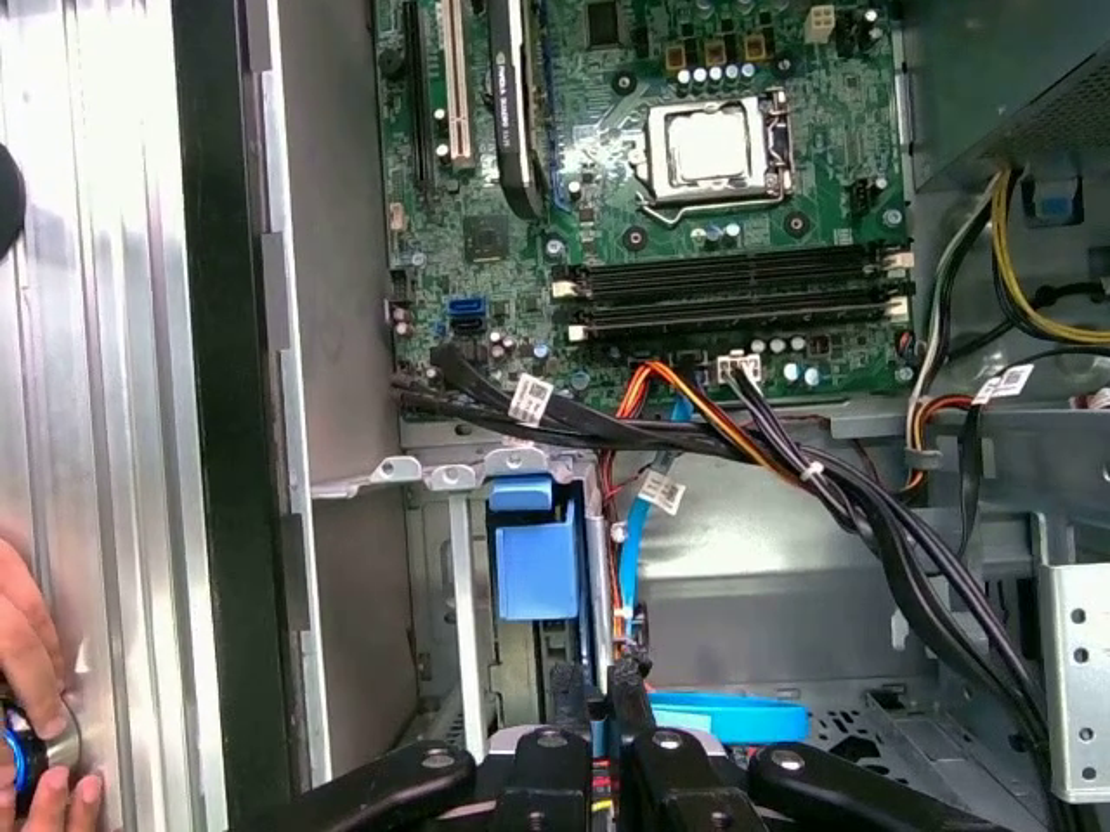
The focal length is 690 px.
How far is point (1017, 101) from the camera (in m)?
0.239
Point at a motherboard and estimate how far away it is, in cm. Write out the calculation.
Position in the image: (630, 181)
Endpoints: (388, 206), (905, 198)
Apparent size = √((905 − 388)² + (206 − 198)²) = 517 px
Physical size ≈ 24.3 cm
Depth = focal length × physical size ÷ apparent size = 690 × 24.3 ÷ 517 = 32.4 cm
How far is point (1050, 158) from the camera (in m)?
0.289
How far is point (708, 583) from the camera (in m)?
0.340
